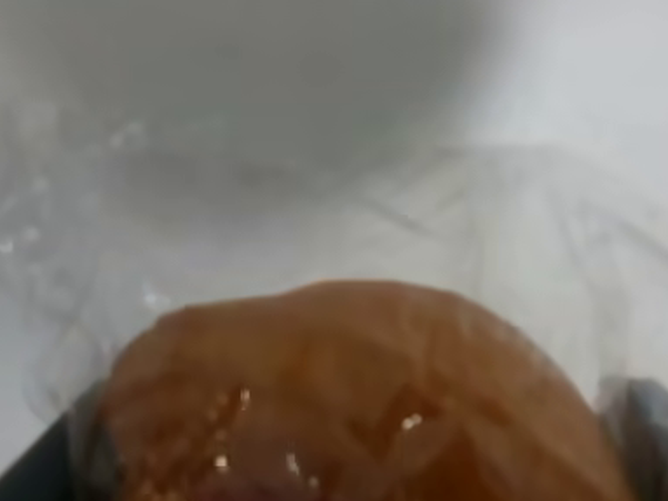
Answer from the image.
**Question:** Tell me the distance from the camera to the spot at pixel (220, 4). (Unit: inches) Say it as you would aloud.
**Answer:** Five inches

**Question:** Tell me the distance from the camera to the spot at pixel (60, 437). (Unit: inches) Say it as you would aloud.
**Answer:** Four inches

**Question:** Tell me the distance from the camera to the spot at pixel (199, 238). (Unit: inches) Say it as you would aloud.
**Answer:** Six inches

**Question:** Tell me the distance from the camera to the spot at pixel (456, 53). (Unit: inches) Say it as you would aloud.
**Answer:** Five inches

